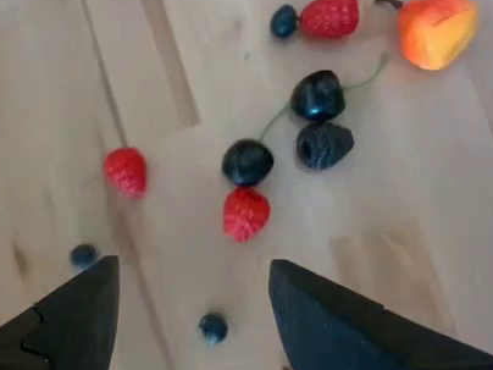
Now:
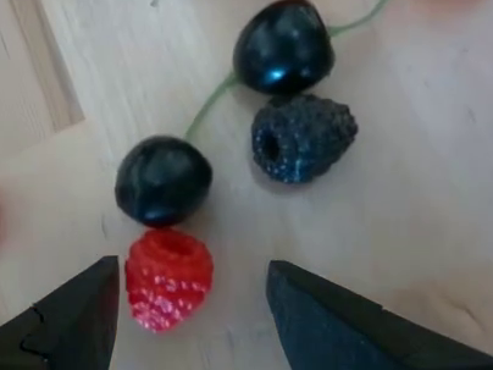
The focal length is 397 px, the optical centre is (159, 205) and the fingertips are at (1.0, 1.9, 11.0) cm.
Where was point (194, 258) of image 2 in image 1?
[261, 204]
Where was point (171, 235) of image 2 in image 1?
[249, 191]
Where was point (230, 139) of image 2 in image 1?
[284, 141]
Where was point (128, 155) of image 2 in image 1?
[230, 148]
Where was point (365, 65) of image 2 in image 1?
[364, 106]
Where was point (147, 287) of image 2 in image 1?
[236, 215]
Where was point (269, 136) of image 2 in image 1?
[306, 144]
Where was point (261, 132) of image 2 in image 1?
[302, 141]
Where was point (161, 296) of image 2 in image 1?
[244, 220]
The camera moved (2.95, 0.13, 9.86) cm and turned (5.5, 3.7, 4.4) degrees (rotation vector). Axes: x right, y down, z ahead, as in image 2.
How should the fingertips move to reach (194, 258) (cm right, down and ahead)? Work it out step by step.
Same point in image 1: (261, 204)
Lens distortion: small
Without the rotation = (261, 204) rotated by (-5.5, -3.7, -4.4) degrees = (235, 235)
Parallax in x = 235 - 194 = 41 px
Pixels from centre = 235 - 159 = 76 px
Depth = (focal length × move right - pixels from centre × move ahead) / parallax = (397 × 2.95 - 76 × 9.86) / 41 = (1171.15 - 749.36) / 41 = 421.79 / 41 = 10.3 cm
Right of the camera = (x - centre x) × depth / focal length = (194 - 159) × 10.3 / 397 = 0.9 cm
Down from the camera = (y - centre y) × depth / focal length = (258 - 205) × 10.3 / 397 = 1.4 cm
Offset = (right, down, depth) - fingertips = (0.9, 1.4, 10.3) - (1.0, 1.9, 11.0) = (-0.1, -0.5, -0.7) cm
Between the fingers? yes
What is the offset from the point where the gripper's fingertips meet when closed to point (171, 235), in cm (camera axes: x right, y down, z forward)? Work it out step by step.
Same point in image 1: (249, 191)
Lens distortion: small
Without the rotation = (249, 191) rotated by (-5.5, -3.7, -4.4) degrees = (223, 223)
Parallax in x = 223 - 171 = 52 px
Pixels from centre = 223 - 159 = 64 px
Depth = (focal length × move right - pixels from centre × move ahead) / parallax = (397 × 2.95 - 64 × 9.86) / 52 = (1171.15 - 631.04) / 52 = 540.11 / 52 = 10.4 cm
Right of the camera = (x - centre x) × depth / focal length = (171 - 159) × 10.4 / 397 = 0.3 cm
Down from the camera = (y - centre y) × depth / focal length = (235 - 205) × 10.4 / 397 = 0.8 cm
Offset = (right, down, depth) - fingertips = (0.3, 0.8, 10.4) - (1.0, 1.9, 11.0) = (-0.7, -1.1, -0.6) cm
Between the fingers? maybe
